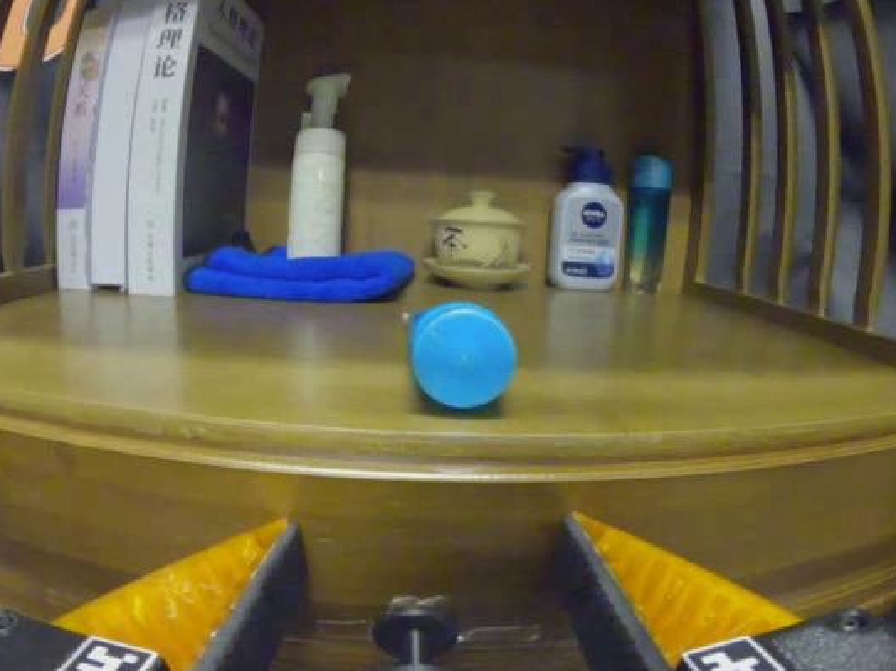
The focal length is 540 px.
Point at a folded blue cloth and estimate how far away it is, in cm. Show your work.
Position in the image: (300, 274)
Edge pixels: (192, 269), (409, 279)
Size in the image = √((409 − 192)² + (279 − 269)²) = 217 px
True size ≈ 14.9 cm
Depth = focal length × true size / size in the image = 540 × 14.9 / 217 = 37.1 cm
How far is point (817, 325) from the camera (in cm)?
28.8
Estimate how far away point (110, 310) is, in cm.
27.0
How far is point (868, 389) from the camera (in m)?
0.176
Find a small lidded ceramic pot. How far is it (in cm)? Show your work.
Position in the image: (476, 237)
Edge pixels: (431, 244), (523, 236)
Size in the image = √((523 − 431)² + (244 − 236)²) = 92 px
True size ≈ 7.3 cm
Depth = focal length × true size / size in the image = 540 × 7.3 / 92 = 42.8 cm
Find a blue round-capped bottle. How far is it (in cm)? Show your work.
Position in the image: (463, 355)
Edge pixels: (411, 358), (516, 358)
Size in the image = 516 − 411 = 105 px
True size ≈ 2.9 cm
Depth = focal length × true size / size in the image = 540 × 2.9 / 105 = 14.9 cm
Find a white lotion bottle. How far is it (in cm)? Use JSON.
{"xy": [587, 229], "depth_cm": 44.2}
